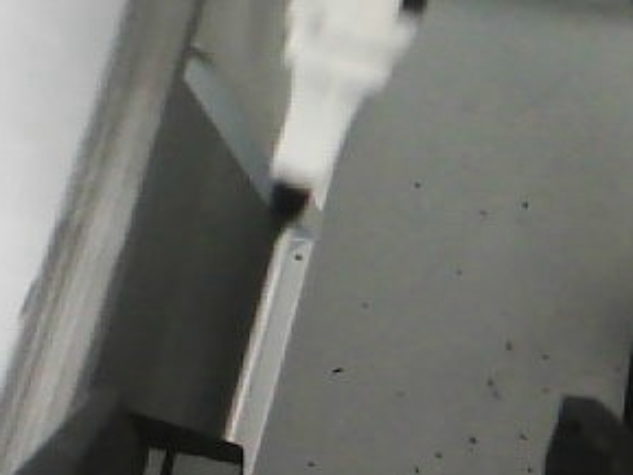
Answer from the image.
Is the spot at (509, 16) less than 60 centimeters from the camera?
nope
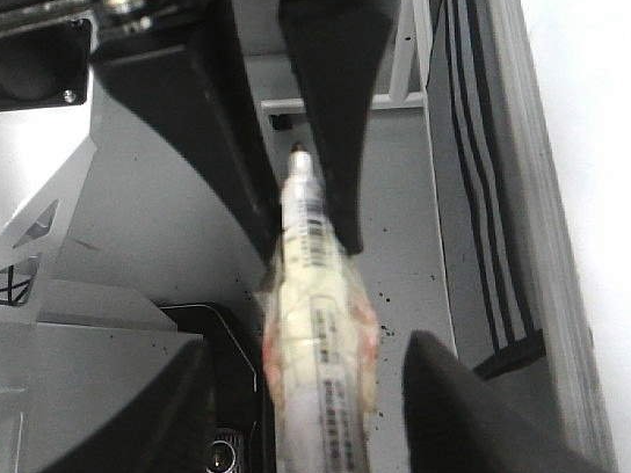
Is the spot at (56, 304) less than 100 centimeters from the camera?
yep
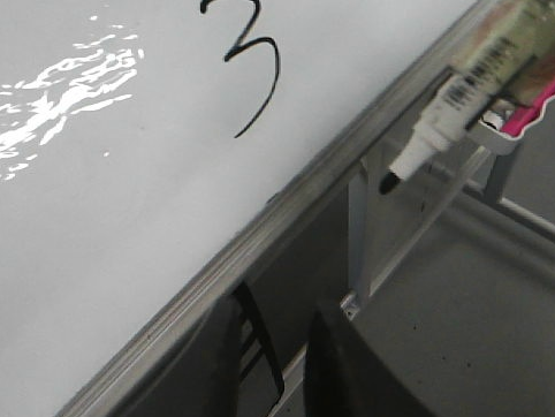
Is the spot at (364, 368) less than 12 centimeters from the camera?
yep
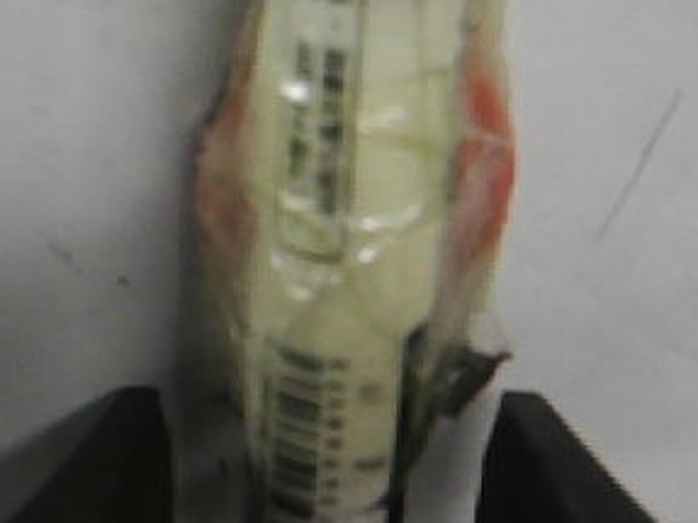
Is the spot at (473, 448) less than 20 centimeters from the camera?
yep
